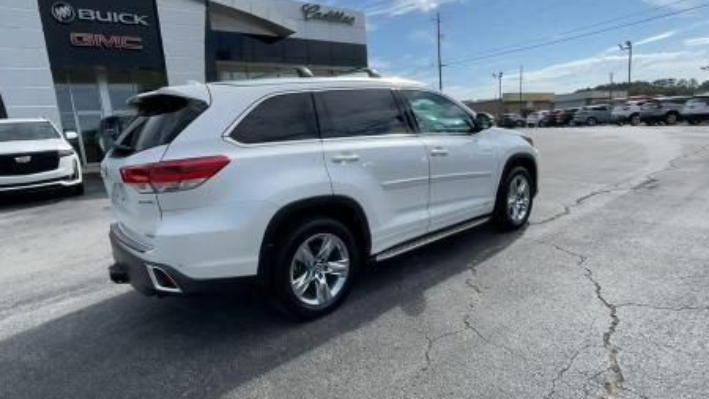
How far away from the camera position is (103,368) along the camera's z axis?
2.85 meters

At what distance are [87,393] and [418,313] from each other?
2.33m

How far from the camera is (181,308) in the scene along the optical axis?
12.1ft

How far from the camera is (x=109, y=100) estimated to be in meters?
17.3

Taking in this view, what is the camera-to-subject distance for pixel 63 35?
14550 millimetres

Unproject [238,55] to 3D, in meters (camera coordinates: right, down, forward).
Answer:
(-5.49, -6.75, 20.14)

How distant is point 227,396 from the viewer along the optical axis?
2.52 meters

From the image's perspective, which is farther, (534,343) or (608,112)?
(608,112)

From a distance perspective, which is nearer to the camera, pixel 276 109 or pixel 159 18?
pixel 276 109

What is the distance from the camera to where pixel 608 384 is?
8.16 ft

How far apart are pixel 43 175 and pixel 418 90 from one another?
844 cm

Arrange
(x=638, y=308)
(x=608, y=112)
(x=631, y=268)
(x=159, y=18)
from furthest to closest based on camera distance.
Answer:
1. (x=608, y=112)
2. (x=159, y=18)
3. (x=631, y=268)
4. (x=638, y=308)

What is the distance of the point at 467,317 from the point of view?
3.33 metres

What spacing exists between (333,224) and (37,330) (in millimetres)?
2575

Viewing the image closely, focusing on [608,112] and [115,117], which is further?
[608,112]

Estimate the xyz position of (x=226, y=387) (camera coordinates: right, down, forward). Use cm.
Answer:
(-79, 115, 261)

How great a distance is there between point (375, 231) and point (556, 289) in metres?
1.63

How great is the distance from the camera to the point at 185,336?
3.22m

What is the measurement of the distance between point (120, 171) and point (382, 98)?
2276 mm

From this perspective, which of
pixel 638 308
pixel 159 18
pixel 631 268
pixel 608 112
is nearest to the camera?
pixel 638 308

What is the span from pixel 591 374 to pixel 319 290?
6.25 feet

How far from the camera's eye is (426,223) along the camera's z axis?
13.6 ft

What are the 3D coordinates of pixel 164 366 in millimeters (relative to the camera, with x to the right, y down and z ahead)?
(-1279, 1121, 2844)
